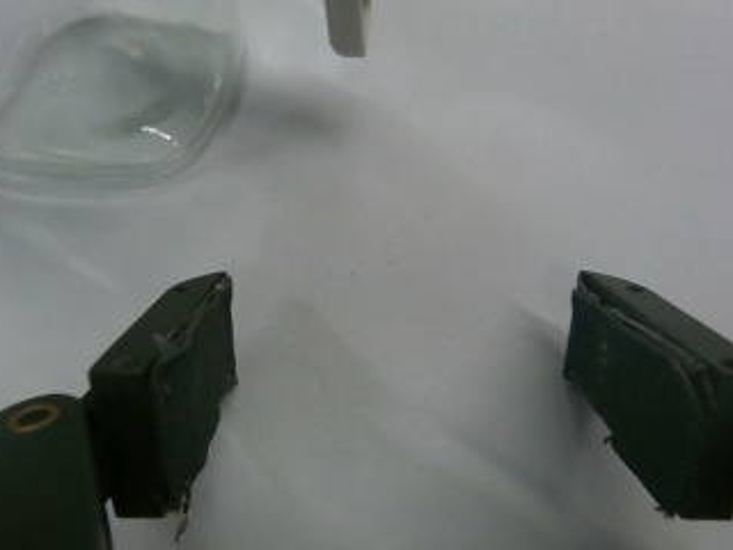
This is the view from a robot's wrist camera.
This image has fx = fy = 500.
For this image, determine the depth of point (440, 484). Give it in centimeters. about 9.7 centimeters
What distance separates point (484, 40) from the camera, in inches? about 6.3 inches
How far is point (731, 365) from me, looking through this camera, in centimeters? about 6.4 centimeters
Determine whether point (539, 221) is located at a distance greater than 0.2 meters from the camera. no
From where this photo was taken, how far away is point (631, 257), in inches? about 4.8 inches
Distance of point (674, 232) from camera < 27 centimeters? yes
